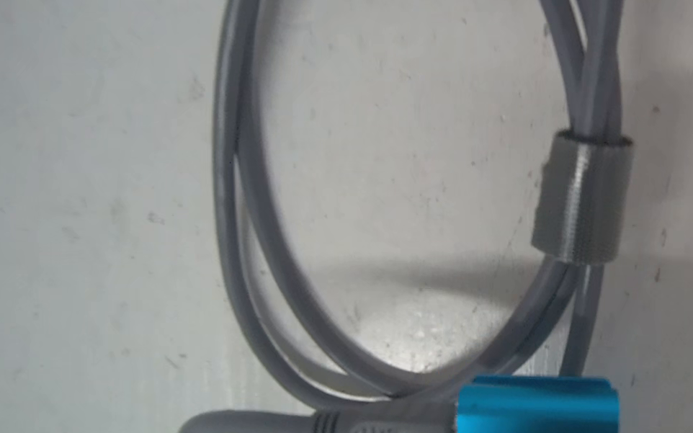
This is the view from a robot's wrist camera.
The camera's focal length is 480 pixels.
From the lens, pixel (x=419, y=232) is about 0.12 m away.
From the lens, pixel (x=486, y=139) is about 0.11 m away.
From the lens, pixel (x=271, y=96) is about 0.14 m away.
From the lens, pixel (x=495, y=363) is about 0.11 m away.
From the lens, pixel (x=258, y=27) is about 0.14 m away.
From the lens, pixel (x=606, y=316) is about 0.10 m away.
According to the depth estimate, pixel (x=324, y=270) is 0.14 m from the camera.
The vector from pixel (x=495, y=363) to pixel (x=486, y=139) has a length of 0.05 m.
